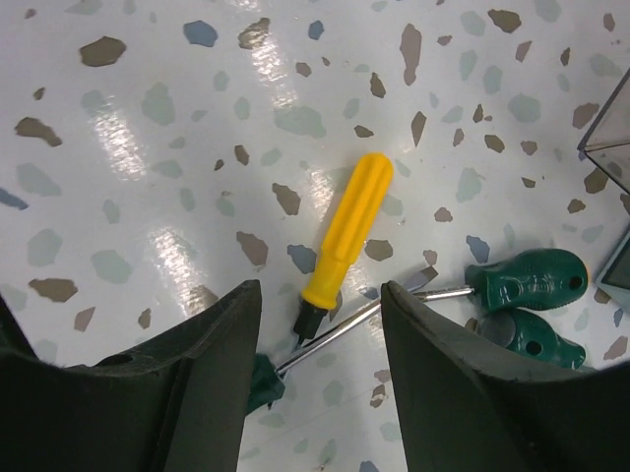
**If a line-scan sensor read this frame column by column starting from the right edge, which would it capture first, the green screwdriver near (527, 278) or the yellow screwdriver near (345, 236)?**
the green screwdriver

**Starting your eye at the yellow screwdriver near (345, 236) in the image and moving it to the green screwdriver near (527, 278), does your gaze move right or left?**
right

